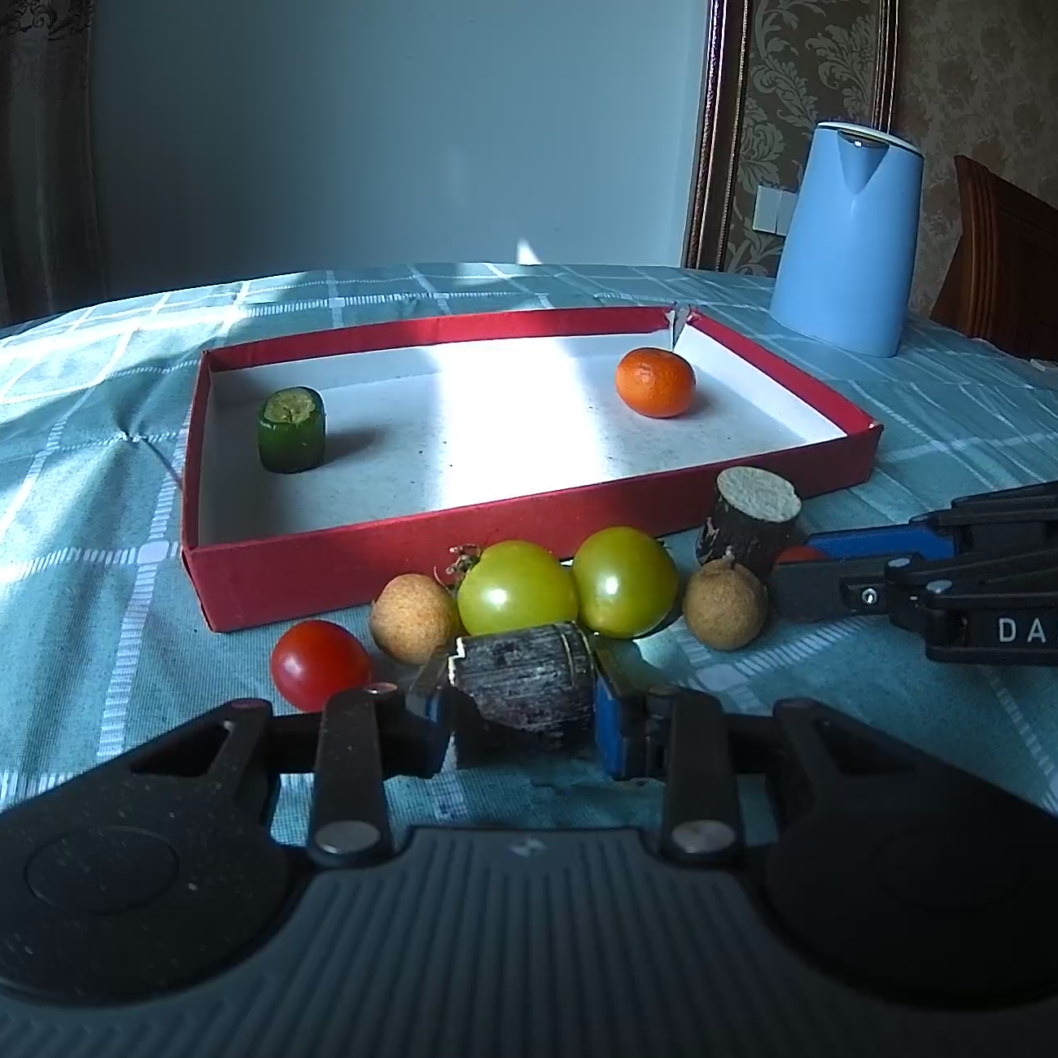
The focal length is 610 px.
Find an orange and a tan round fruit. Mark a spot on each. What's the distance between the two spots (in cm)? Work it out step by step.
Orange: pixel (654, 380), depth ≈ 31.0 cm
Tan round fruit: pixel (414, 611), depth ≈ 16.6 cm
Offset in the image plane ≈ 13.9 cm
Depth offset = 31.0 - 16.6 = 14.4 cm
Straight-line distance = √(offset in the image plane² + depth offset²) = √(13.9² + 14.4²) = 20.0 cm
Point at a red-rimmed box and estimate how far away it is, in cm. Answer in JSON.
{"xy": [487, 427], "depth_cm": 29.7}
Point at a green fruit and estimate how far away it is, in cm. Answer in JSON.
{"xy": [627, 578], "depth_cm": 17.4}
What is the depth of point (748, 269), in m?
1.03
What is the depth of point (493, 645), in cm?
13.6
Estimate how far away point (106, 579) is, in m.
0.18
